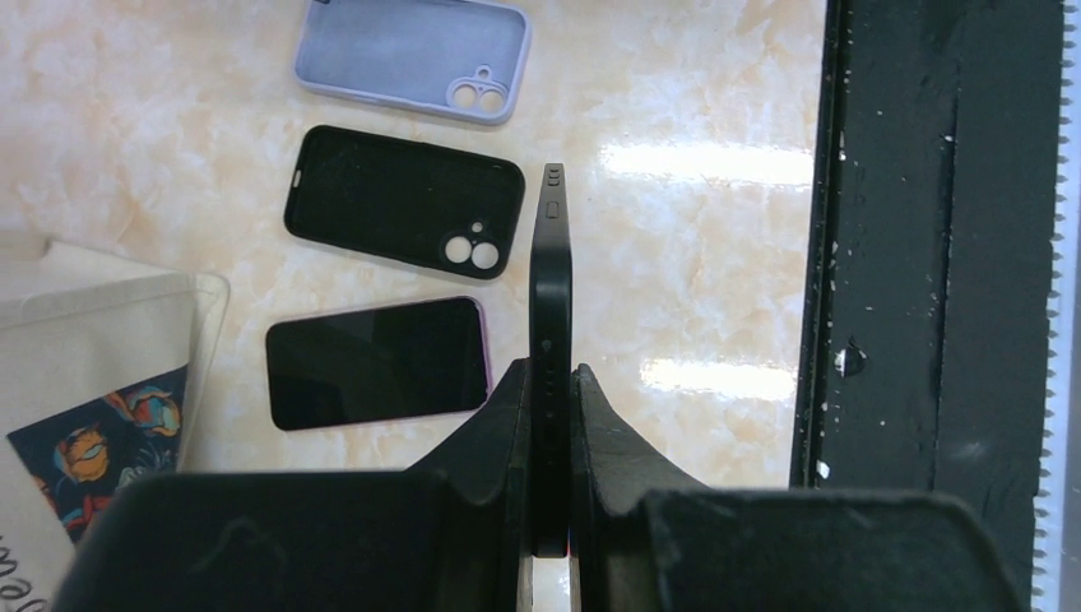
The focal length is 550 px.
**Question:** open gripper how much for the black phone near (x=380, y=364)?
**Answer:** Roughly 0.069m

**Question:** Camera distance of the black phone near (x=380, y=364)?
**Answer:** Roughly 0.346m

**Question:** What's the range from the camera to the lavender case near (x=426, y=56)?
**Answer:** Roughly 0.359m

